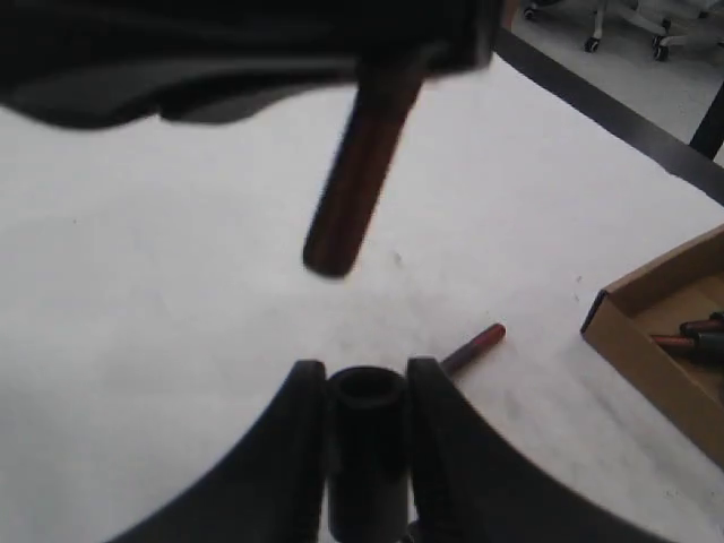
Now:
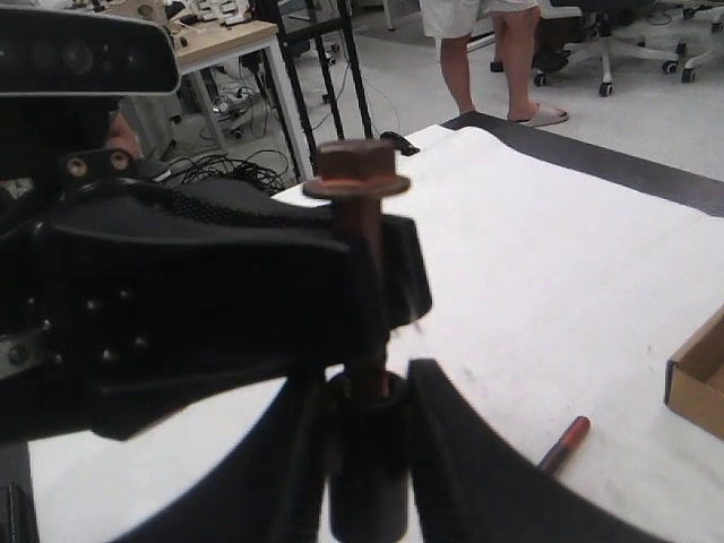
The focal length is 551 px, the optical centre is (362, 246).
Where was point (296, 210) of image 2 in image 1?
moved
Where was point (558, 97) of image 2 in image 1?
[542, 38]
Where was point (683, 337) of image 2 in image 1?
[615, 276]
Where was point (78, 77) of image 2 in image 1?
out of view
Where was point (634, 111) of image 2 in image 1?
[606, 73]
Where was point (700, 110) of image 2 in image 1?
[666, 91]
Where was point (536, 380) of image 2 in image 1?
[463, 282]
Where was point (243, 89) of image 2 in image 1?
out of view
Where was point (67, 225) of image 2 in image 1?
out of view
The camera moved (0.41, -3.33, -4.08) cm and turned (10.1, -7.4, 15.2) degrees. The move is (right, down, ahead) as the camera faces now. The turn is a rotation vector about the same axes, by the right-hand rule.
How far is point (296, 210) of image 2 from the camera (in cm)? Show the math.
Same point in image 1: it moved, so can't triangulate
Depth by eye ≈ 14.6 cm
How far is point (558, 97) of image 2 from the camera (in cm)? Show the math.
Same point in image 1: (542, 38)
Lens distortion: small
With the camera's turn undone = (542, 38) rotated by (-10.1, 7.4, -15.2) degrees = (562, 88)
Disparity in y = 88 − 97 = -9 px, too small to triangulate
Depth by eye ≈ 271.7 cm
